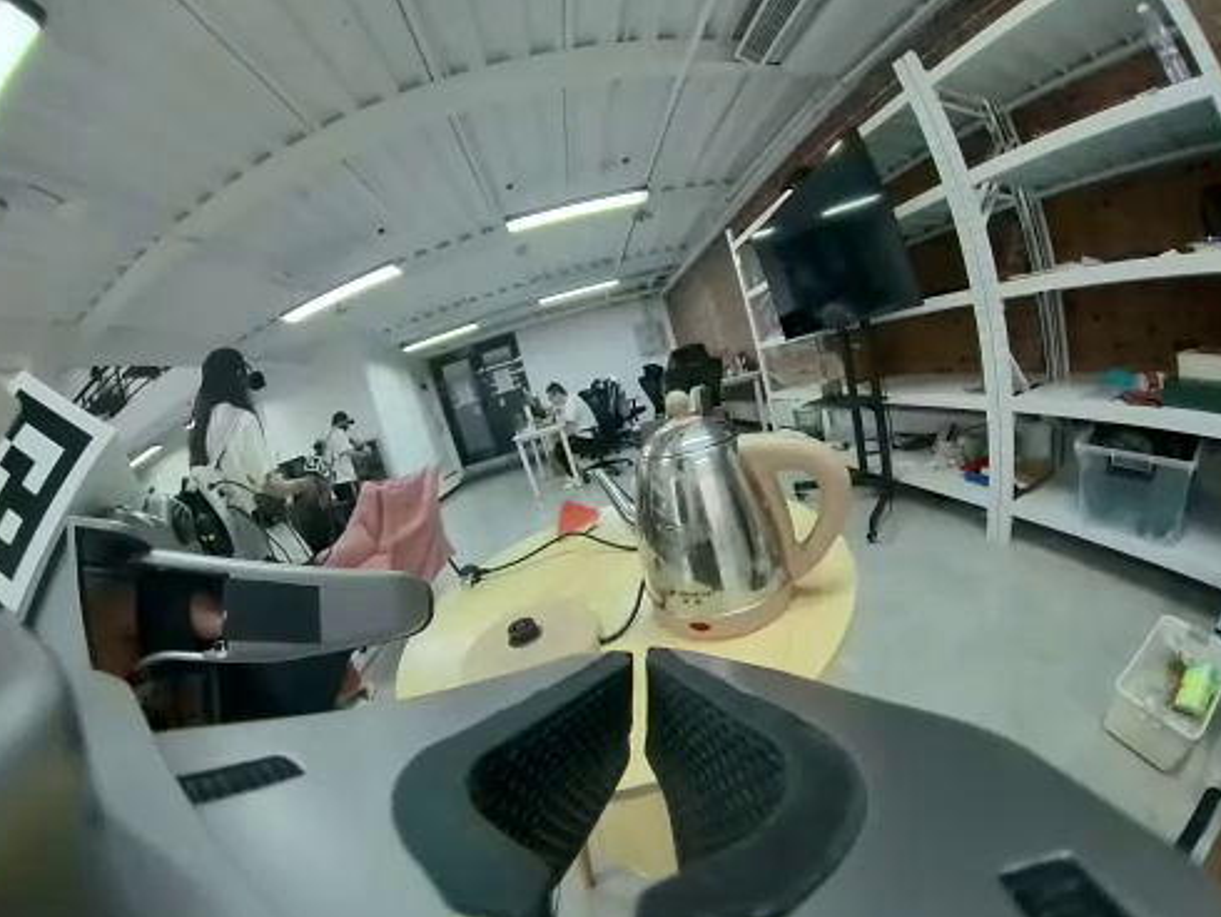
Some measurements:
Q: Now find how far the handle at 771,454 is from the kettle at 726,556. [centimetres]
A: About 9.6 centimetres.
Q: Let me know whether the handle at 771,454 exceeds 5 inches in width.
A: No.
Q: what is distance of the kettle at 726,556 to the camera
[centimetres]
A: About 31.4 centimetres.
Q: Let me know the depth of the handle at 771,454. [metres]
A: About 0.314 metres.
